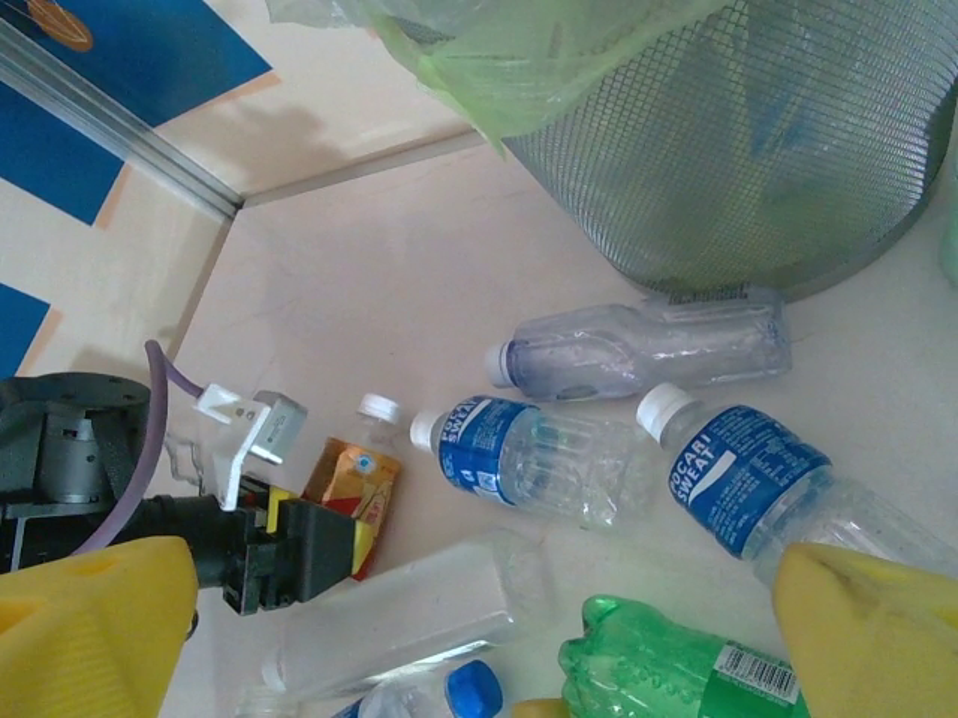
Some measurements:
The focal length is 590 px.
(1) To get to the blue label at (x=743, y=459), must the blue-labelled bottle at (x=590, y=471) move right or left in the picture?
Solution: right
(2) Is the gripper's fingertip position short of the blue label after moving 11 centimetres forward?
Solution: yes
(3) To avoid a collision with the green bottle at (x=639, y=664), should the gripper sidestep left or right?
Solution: left
